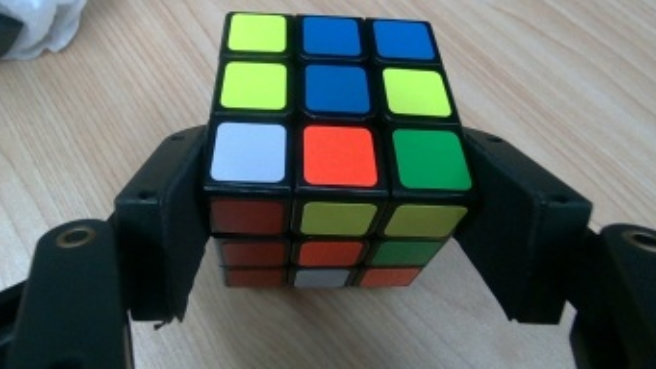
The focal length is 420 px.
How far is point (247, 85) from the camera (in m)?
0.086
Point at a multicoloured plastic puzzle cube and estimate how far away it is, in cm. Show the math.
Pixel: (337, 181)
Edges: (206, 150), (464, 150)
Span in pixels = 464 − 206 = 258 px
Actual span ≈ 5.0 cm
Distance from the camera = focal length × actual span / span in pixels = 420 × 5.0 / 258 = 8.1 cm
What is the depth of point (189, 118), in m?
0.160
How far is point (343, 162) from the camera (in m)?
0.078
